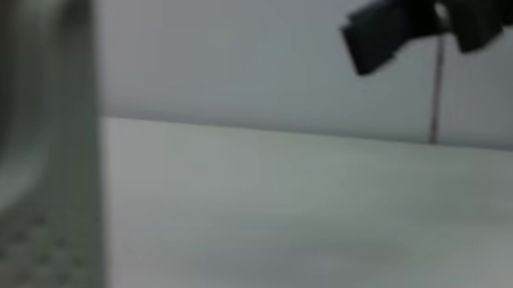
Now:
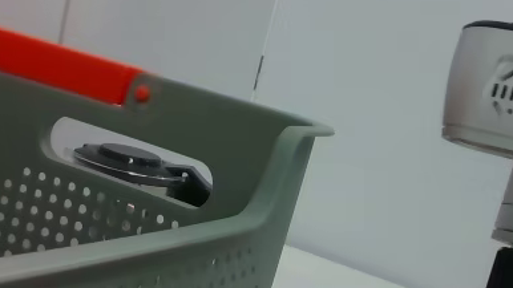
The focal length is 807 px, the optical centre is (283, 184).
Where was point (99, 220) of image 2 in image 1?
out of view
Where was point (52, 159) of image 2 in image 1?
out of view
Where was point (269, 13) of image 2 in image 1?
out of view
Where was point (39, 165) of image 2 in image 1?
out of view
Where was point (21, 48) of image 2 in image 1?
out of view
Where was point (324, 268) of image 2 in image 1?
[193, 131]
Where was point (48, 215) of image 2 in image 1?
out of view
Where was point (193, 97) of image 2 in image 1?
out of view
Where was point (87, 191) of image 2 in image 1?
out of view
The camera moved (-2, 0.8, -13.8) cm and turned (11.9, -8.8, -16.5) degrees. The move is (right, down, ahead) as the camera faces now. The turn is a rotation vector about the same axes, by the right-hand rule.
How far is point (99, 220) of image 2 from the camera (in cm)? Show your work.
Same point in image 1: out of view, so can't triangulate
Depth by eye ≈ 45.2 cm
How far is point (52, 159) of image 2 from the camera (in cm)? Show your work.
Same point in image 1: out of view, so can't triangulate
Depth by eye ≈ 46.4 cm
